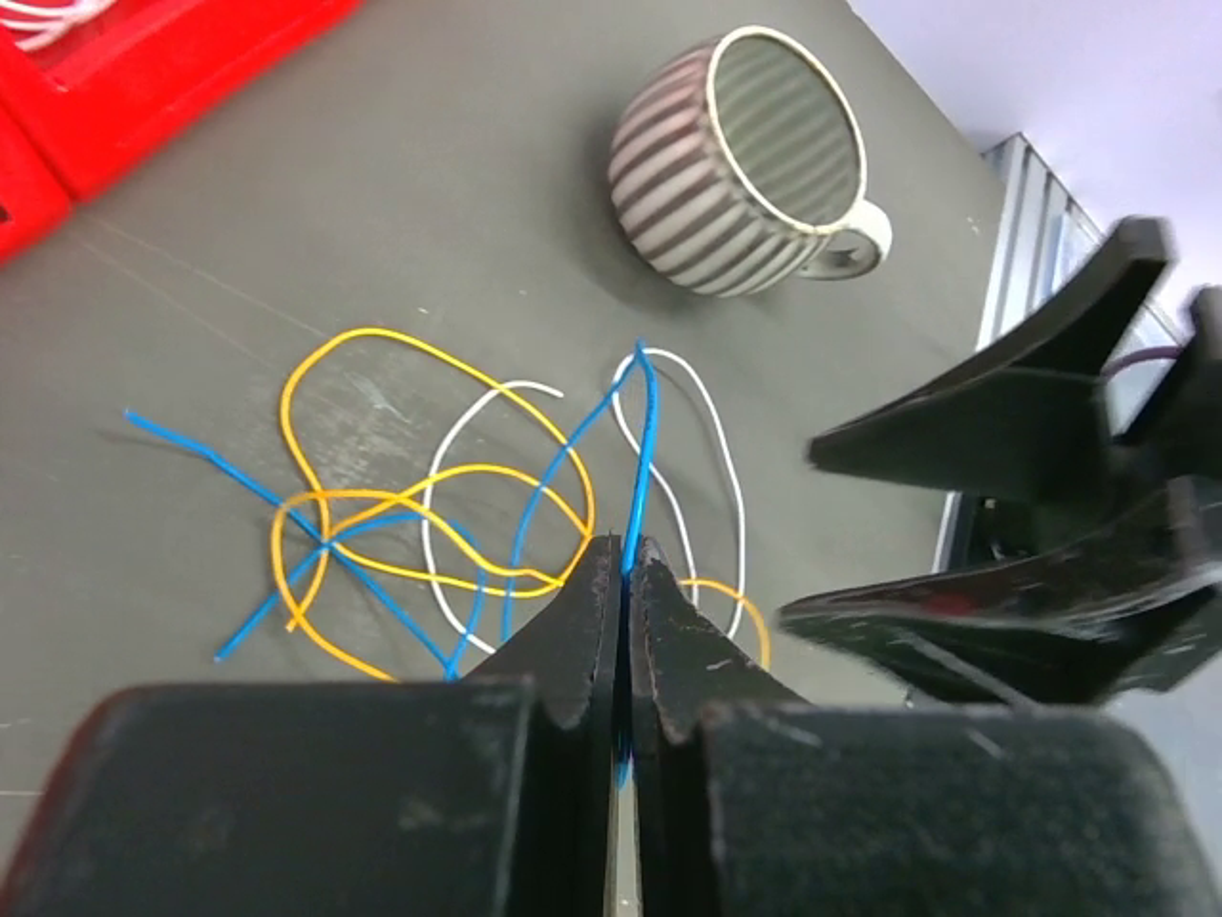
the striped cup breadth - 109 mm
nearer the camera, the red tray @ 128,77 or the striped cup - the red tray
